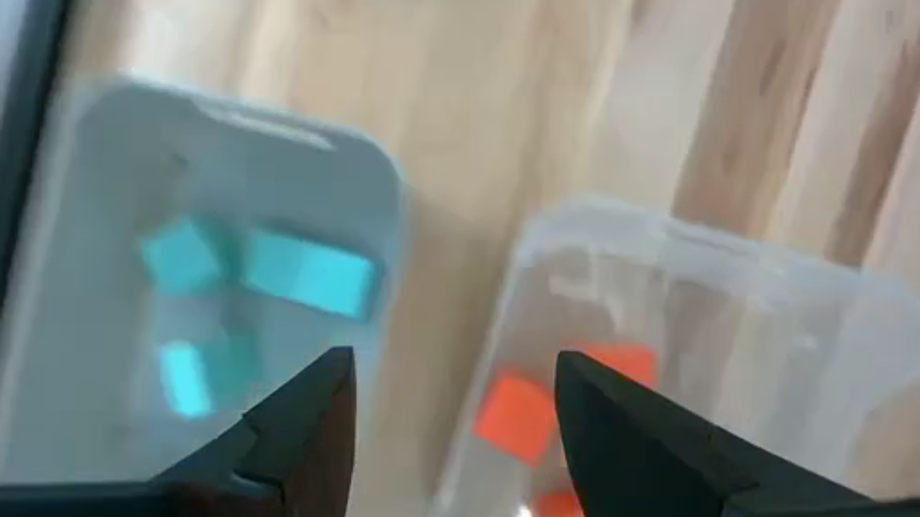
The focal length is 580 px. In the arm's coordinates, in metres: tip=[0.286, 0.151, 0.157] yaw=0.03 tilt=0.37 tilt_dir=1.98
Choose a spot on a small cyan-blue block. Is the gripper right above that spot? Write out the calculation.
Small cyan-blue block: pixel (209, 371)
Where the gripper would land: (495, 315)
Error right in the picture ≈ -0.118 m
Error up in the picture ≈ -0.020 m
Picture right, in the arm's axes = (cos(yaw), sin(yaw)) = (cos(0.03), sin(0.03)) = (1.000, 0.030)
Picture up, in the arm's axes = (-sin(yaw), cos(yaw)) = (-0.030, 1.000)
Move = error right × picture right + error up × picture up = -0.118 × (1.000, 0.030) + (-0.020) × (-0.030, 1.000) = (-0.117, -0.024) m
New position = tip + move = (0.286, 0.151) + (-0.117, -0.024) = (0.169, 0.127) m
Distance to move = √((-0.117)² + (-0.024)²) = 0.119 m
Lined up (within 0.02 m)? 0.119 ≥ 0.02, so no
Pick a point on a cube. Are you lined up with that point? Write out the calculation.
Cube: pixel (186, 254)
Where the gripper would land: (495, 315)
Error right in the picture ≈ -0.141 m
Error up in the picture ≈ 0.030 m
Picture right, in the arm's axes = (cos(yaw), sin(yaw)) = (cos(0.03), sin(0.03)) = (1.000, 0.030)
Picture up, in the arm's axes = (-sin(yaw), cos(yaw)) = (-0.030, 1.000)
Move = error right × picture right + error up × picture up = -0.141 × (1.000, 0.030) + 0.030 × (-0.030, 1.000) = (-0.142, 0.026) m
New position = tip + move = (0.286, 0.151) + (-0.142, 0.026) = (0.144, 0.177) m
Distance to move = √((-0.142)² + 0.026²) = 0.144 m
Lined up (within 0.02 m)? 0.144 ≥ 0.02, so no
